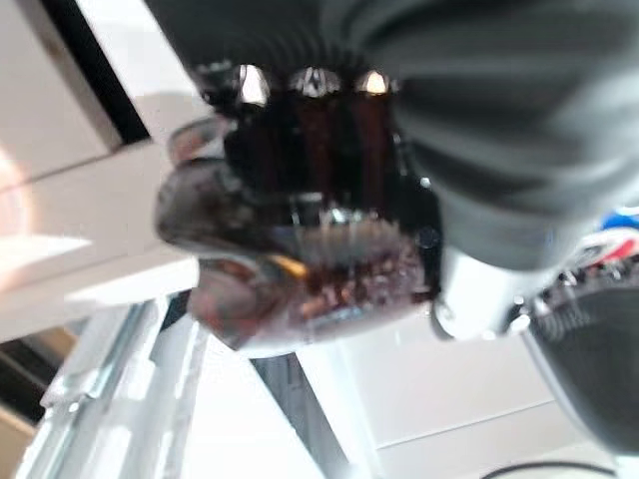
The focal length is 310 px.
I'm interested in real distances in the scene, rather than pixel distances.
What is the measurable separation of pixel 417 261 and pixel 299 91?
0.174 feet

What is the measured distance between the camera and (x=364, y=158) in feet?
0.255

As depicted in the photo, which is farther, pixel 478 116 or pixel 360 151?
pixel 360 151

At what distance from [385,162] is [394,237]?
0.019 metres

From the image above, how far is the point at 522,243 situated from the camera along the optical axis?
6.5 centimetres

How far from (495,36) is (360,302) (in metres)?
0.062

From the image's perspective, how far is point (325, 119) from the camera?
7.6 cm

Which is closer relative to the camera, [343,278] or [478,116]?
[478,116]

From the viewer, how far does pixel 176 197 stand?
8.0cm

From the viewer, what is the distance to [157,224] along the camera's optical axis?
0.266 ft

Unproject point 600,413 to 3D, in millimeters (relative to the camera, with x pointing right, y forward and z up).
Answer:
(137, 156, -78)

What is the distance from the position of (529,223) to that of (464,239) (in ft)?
0.044

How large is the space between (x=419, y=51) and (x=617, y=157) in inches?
1.36

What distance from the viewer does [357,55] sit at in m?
0.063

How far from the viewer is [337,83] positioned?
76 millimetres

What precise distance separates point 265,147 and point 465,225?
0.166 feet

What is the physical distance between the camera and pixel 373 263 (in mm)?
83

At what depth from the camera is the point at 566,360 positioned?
0.169m

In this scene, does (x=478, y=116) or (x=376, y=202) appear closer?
(x=478, y=116)

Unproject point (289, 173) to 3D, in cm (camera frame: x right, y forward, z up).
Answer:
(-0.9, 7.7, 2.1)

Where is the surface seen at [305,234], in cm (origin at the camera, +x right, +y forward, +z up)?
(-0.5, 7.9, 0.6)
